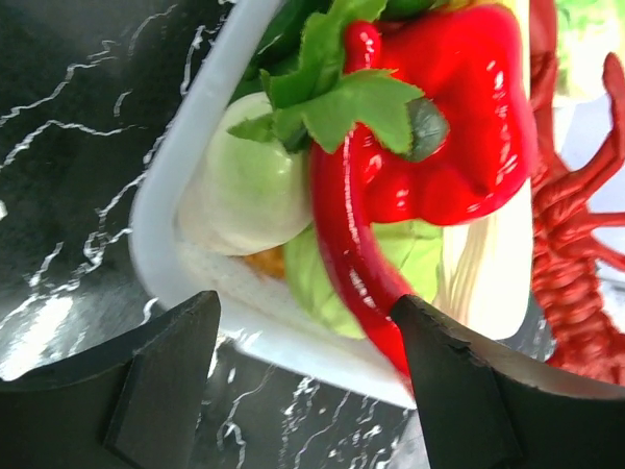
Query: quick one: does the pepper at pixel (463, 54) move right or left to get to the red lobster?
[a] right
[b] left
Result: a
Query: Would getting the red lobster to the pepper involve moving it closer to the camera or farther from the camera?
[a] closer
[b] farther
Result: a
Query: In the frame, which way do you look from the pepper to find the red lobster: down or up?
[a] up
[b] down
Result: b
